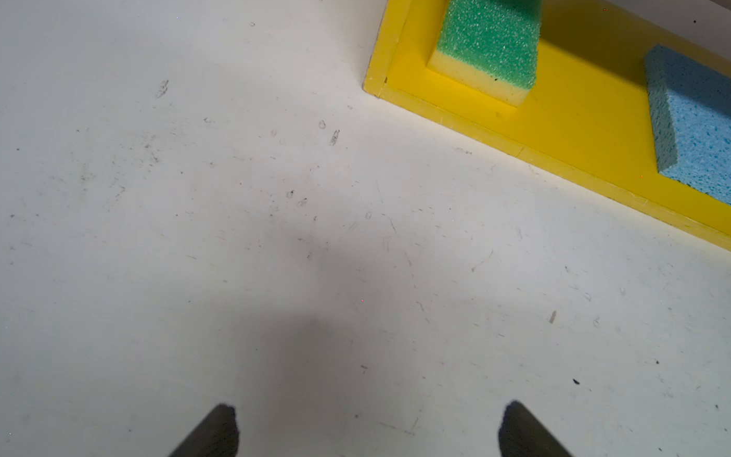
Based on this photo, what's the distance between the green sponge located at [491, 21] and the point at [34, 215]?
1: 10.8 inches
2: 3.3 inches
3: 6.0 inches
1

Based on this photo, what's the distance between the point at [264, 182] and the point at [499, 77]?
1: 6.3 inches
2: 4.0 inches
1

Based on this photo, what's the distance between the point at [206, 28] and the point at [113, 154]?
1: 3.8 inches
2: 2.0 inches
1

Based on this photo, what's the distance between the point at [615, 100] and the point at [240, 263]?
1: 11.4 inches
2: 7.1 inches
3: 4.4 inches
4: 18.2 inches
1

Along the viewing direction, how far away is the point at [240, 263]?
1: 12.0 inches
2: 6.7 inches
2

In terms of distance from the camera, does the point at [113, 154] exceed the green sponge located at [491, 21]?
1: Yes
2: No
2

